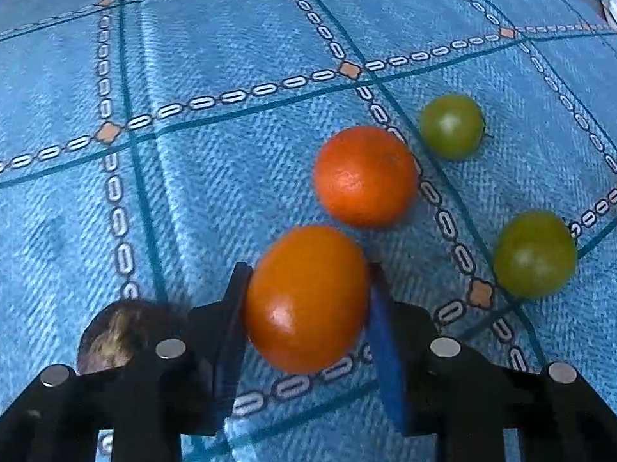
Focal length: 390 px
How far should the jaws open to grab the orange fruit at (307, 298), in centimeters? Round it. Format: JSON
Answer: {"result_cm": 3}
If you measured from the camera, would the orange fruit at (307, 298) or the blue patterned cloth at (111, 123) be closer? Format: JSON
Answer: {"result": "orange fruit"}
